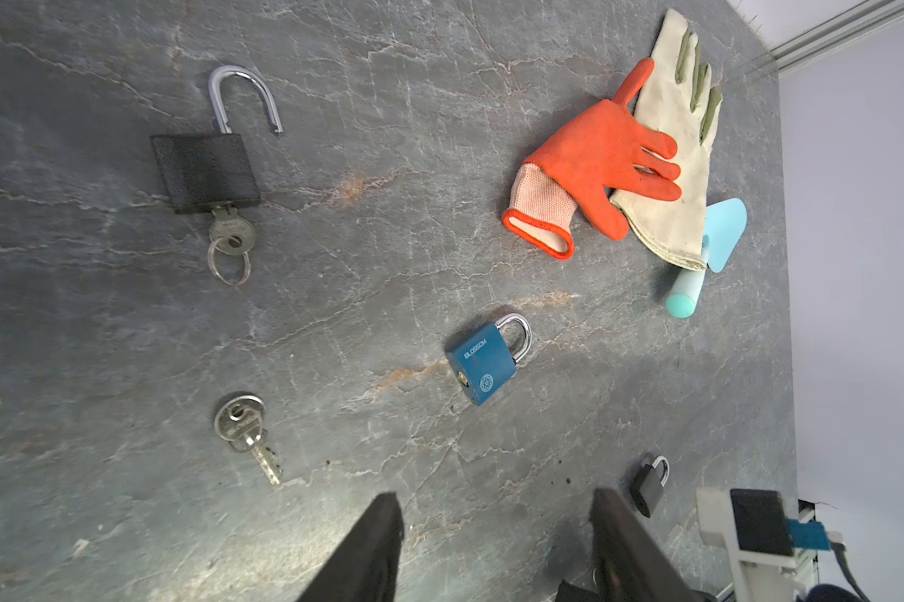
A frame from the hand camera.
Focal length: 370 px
Q1. With left and right reversed by mistake, which of the cream glove at 680,102 or the larger key at 239,418 would be picked as 'the one on the right'?
A1. The larger key

Q2. Which side should I shove the orange glove at 593,152 from, left or right, so it slides out of the frame across the more distant side edge?
A2. Right

Q3. Which horizontal direction in the camera image points from the cream glove at 680,102 toward the blue padlock at 481,360: right or left?
A3. Left

Q4. After turning the image a quarter turn clockwise, would the larger key at 239,418 sit below or above the blue padlock at 481,360?
A4. Above

